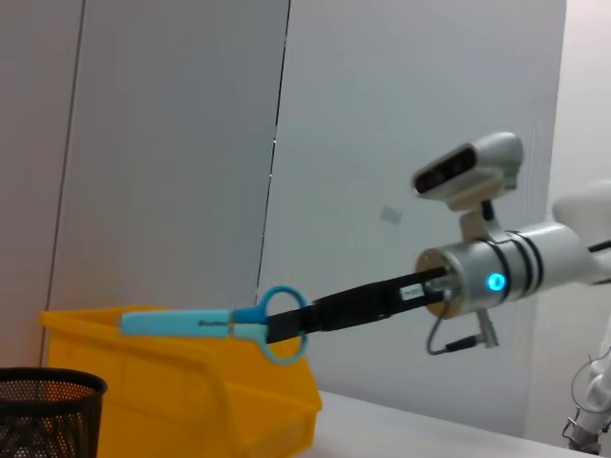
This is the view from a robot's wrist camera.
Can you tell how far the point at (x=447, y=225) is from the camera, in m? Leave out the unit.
0.804
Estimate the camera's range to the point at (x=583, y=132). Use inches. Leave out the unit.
87.1
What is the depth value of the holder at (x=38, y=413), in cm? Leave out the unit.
32.0
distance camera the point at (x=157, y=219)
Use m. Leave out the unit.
0.672
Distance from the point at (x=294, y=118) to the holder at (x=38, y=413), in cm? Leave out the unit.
65.9
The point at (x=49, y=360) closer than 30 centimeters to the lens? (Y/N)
N
